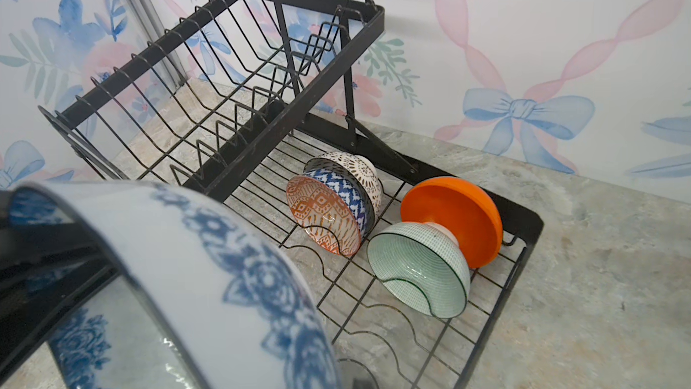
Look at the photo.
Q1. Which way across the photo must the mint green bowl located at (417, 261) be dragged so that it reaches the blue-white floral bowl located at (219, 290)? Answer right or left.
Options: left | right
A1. left

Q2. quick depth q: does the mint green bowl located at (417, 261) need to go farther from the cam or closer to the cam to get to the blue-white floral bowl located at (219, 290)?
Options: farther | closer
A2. closer

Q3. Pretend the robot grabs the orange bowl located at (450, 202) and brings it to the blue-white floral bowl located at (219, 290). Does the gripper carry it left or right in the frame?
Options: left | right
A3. left

